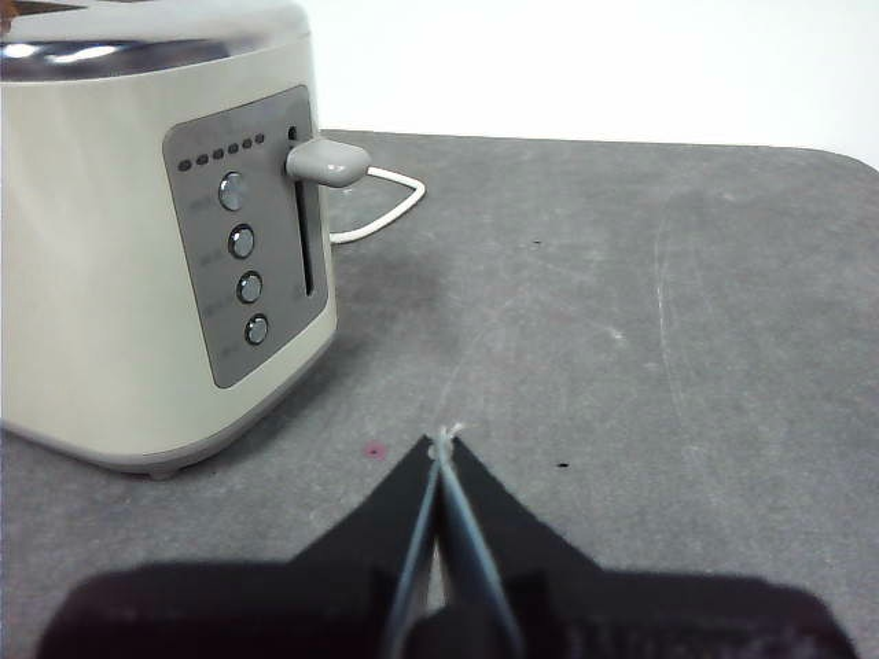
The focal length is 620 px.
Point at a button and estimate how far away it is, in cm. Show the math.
Position in the image: (234, 188)
Edges: (226, 207), (238, 173)
Apparent span = sqrt((238 - 226)**2 + (207 - 173)**2) = 36 px
Actual span ~ 1.4 cm
Distance from the camera = focal length * actual span / apparent span = 620 * 1.4 / 36 = 24.1 cm
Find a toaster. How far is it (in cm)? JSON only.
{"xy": [169, 298], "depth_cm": 22.9}
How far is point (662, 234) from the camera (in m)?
0.52
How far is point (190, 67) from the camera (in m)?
0.21
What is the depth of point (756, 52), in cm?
66.6
